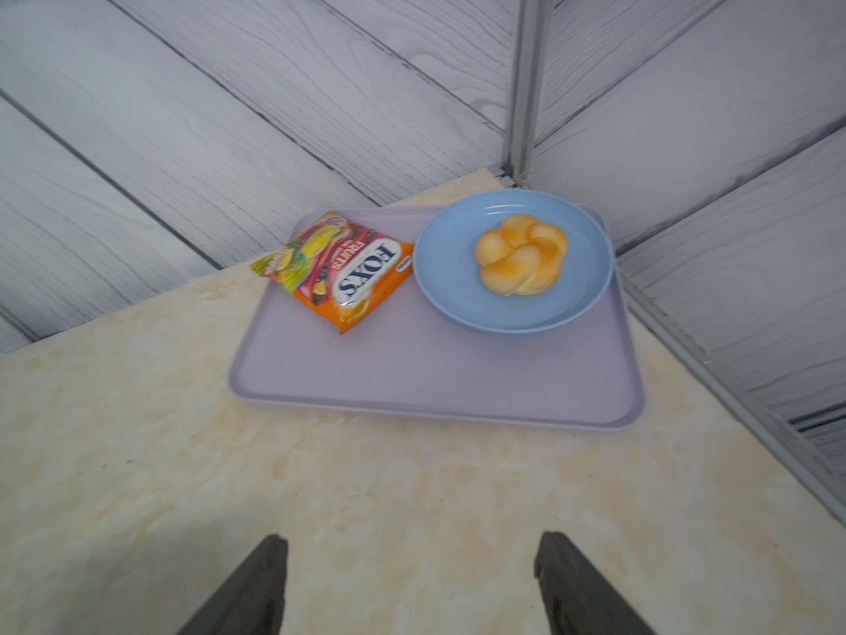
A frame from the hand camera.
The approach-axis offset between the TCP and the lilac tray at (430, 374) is 8.3 inches.
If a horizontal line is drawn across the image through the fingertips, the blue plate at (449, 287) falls above it.
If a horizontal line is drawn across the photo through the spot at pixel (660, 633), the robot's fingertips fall above it.
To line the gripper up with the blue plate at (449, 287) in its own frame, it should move 1.4 inches right and 1.2 inches down.
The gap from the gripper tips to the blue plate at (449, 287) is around 11.2 inches.
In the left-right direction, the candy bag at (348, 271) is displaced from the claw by 2.6 inches left.
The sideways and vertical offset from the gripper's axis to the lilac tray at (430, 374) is 0.6 inches right and 3.2 inches down.
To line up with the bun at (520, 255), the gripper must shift right.
